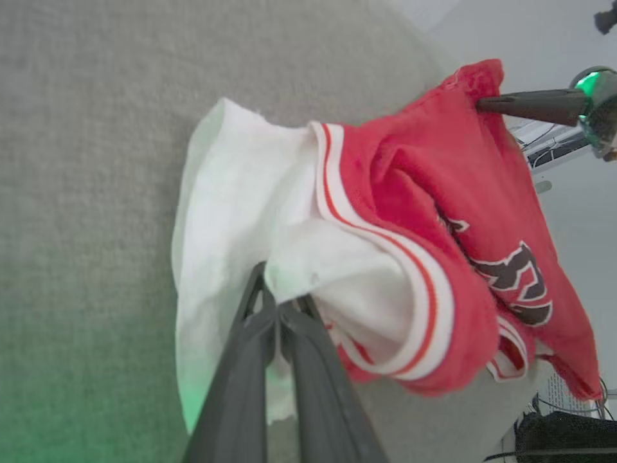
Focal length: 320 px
Where along the depth axis is pixel (75, 221), counting from the camera in cm? Leave out the unit.
8.6

How far back from the lens is pixel (37, 58) in cm? Leave out the unit.
9.0

Say the depth of pixel (139, 229). (Unit: cm) Leave out the unit.
9.6

Distance from pixel (37, 58) to pixel (75, 221) in cm? Leave out the unit.
5.6

How far is pixel (274, 38) from me, looking through this camera in cm? Leave out the unit.
16.4

Assess if pixel (24, 298) is at a larger distance from the camera than pixel (286, 109). Yes or no?
No

Estimate how far from the lens pixel (42, 308) is. (Unit: cm) Leave out the unit.
7.7

